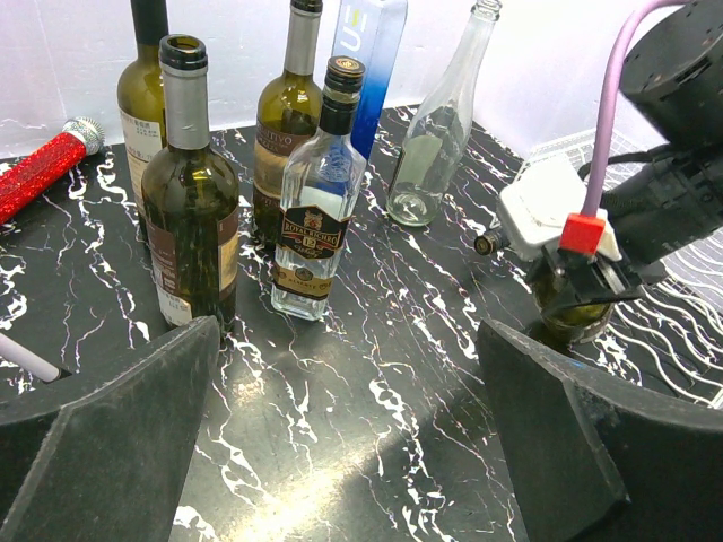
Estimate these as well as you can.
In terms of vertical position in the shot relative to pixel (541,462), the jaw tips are further up.
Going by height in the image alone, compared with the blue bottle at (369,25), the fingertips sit lower.
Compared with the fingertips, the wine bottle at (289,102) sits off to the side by 2.4 in to the left.
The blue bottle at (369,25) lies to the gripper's right.
